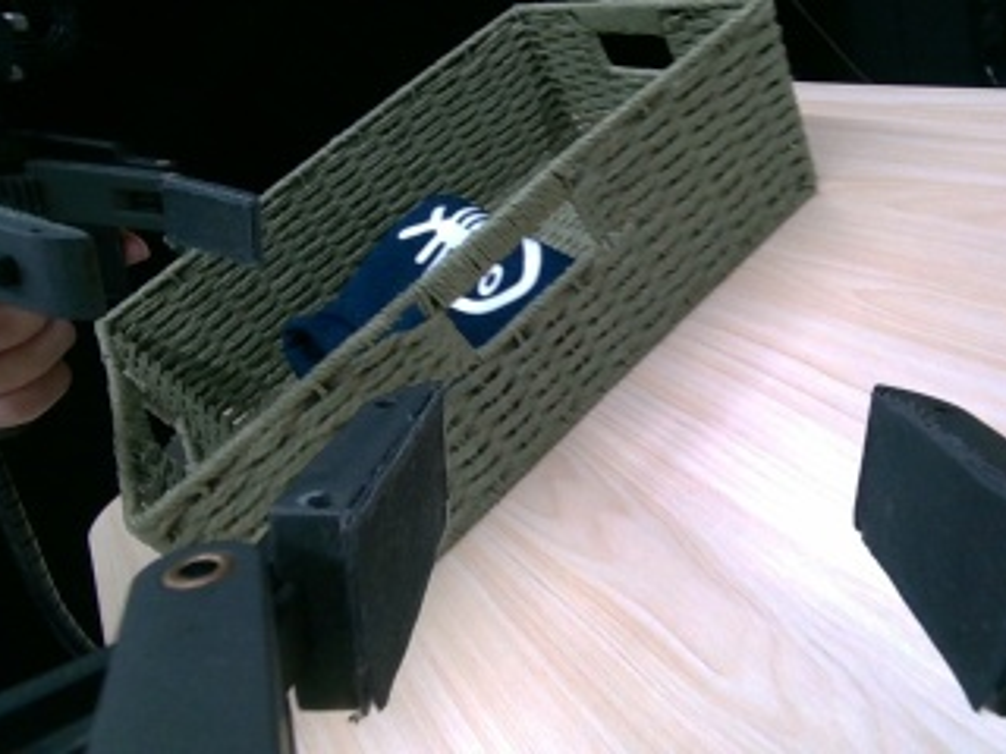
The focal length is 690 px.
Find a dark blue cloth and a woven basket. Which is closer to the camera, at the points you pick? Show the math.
Dark blue cloth: pixel (441, 221), depth ≈ 47.1 cm
Woven basket: pixel (627, 164), depth ≈ 33.1 cm
Compare the depths: 33.1 < 47.1
Answer: woven basket
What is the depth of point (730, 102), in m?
0.35
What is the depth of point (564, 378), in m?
0.35
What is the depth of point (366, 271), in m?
0.47
